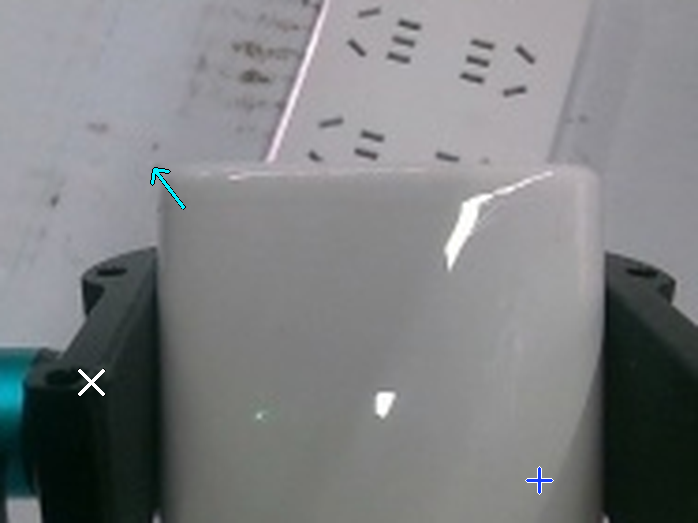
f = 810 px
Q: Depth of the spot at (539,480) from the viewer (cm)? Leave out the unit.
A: 8.8
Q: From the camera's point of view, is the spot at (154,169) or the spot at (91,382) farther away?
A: spot at (154,169)
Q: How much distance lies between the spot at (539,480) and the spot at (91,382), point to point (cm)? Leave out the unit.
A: 4.8
